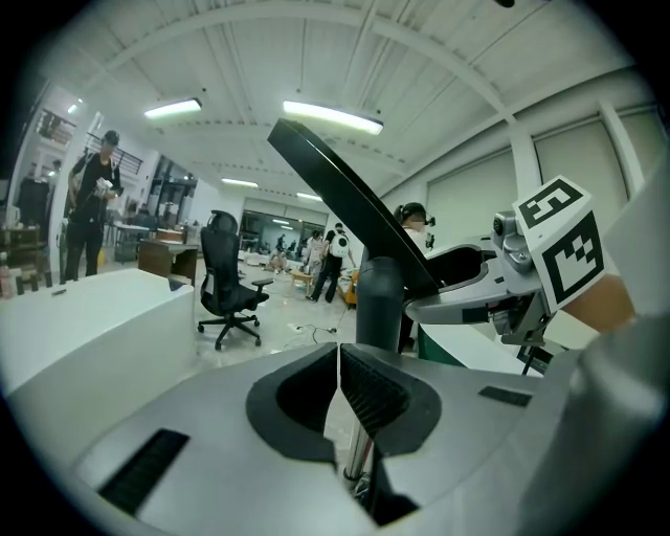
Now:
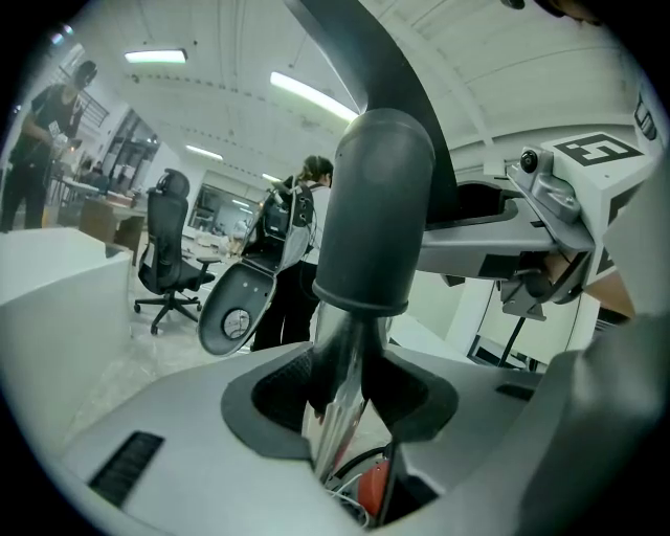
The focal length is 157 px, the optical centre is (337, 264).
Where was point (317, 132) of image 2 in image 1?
[339, 145]
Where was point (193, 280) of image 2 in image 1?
[250, 300]
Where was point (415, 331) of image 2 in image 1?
[463, 334]
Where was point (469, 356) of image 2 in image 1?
[521, 356]
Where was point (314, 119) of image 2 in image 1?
[334, 134]
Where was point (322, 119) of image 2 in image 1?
[342, 133]
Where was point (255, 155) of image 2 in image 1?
[287, 177]
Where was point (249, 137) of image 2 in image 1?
[278, 162]
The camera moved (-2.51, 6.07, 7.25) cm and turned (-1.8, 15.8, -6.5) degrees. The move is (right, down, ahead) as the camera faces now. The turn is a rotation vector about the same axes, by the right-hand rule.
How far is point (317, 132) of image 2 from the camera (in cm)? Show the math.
Match in image 1: (339, 145)
Lens distortion: too large to triangulate
Depth by eye ~ 208.6 cm
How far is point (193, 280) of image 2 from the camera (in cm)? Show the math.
Match in image 1: (250, 300)
Lens distortion: too large to triangulate
Depth by eye ~ 93.7 cm
